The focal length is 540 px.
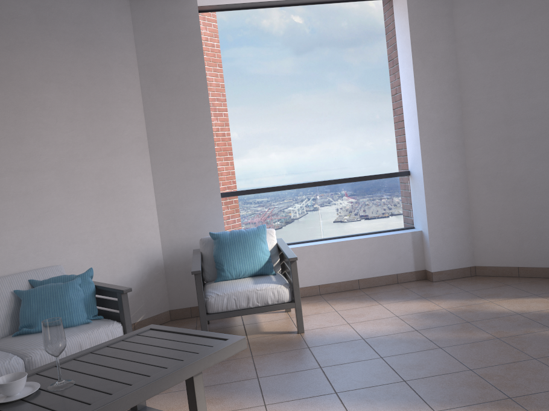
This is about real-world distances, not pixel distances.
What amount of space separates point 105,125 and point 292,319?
2.26 m

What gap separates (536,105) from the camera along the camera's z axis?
4.76 m

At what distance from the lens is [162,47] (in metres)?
4.78

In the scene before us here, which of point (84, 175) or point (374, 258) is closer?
point (84, 175)

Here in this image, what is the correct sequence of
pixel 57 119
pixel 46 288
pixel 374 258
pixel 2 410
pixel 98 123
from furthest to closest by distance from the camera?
1. pixel 374 258
2. pixel 98 123
3. pixel 57 119
4. pixel 46 288
5. pixel 2 410

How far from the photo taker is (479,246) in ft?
17.1

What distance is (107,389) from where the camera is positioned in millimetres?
2158

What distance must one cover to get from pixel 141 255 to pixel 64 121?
1291 millimetres

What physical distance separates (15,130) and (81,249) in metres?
1.02

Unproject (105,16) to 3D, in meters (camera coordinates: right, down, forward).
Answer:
(-1.42, -1.59, 4.52)

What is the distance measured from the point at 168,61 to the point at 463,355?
11.2 ft

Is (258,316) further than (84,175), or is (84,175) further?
(258,316)

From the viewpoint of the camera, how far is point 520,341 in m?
3.41

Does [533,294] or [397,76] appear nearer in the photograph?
[533,294]

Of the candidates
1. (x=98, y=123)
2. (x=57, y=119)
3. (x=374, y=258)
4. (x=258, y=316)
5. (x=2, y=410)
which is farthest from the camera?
(x=374, y=258)

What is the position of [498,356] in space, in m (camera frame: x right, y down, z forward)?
(1.35, 0.91, 3.20)

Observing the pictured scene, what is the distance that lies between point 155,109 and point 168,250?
127 centimetres

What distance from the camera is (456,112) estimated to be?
5159 millimetres

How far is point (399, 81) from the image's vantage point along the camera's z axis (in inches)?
215

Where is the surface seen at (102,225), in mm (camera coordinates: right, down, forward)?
(-1408, 166, 4390)

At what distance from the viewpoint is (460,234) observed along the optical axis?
523 centimetres

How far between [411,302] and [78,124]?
10.3 feet

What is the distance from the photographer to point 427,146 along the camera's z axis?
5142 mm
